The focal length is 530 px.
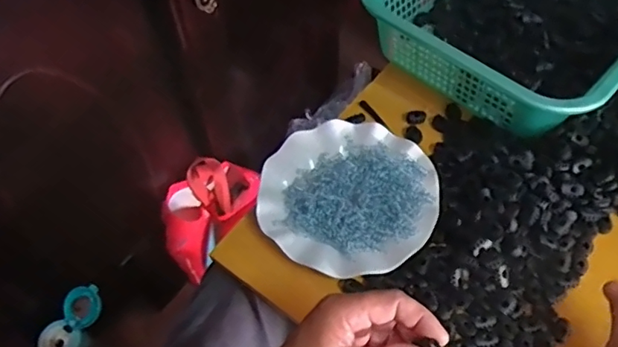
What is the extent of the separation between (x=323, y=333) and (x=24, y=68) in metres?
0.43

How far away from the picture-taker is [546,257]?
524 millimetres

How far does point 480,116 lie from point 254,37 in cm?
42.2

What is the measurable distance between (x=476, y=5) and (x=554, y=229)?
1.106 feet

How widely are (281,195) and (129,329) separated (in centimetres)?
51.6

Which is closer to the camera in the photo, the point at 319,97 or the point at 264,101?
the point at 264,101

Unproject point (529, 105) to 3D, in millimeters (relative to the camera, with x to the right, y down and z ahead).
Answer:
(219, -68, 530)

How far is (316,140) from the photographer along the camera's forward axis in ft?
1.95

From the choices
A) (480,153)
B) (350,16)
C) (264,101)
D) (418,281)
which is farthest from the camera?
(350,16)

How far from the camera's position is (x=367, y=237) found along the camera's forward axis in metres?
0.53

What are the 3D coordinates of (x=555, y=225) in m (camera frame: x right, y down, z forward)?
(0.245, 0.052, 0.531)

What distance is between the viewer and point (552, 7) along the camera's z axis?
27.38 inches

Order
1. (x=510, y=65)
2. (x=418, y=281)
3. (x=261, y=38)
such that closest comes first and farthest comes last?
(x=418, y=281), (x=510, y=65), (x=261, y=38)

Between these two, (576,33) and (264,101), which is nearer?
(576,33)

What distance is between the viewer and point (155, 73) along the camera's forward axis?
0.73m

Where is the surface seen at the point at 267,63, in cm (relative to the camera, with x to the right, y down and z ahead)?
(-7.3, -19.5, 94.7)

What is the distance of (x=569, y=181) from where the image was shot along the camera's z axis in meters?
0.55

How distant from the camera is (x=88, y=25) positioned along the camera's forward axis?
0.59 m

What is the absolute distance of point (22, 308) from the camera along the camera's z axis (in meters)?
0.76

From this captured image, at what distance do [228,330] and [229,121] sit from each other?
19.91 inches

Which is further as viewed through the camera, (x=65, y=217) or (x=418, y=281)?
(x=65, y=217)

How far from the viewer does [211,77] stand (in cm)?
85.4

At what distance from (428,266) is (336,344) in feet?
0.60
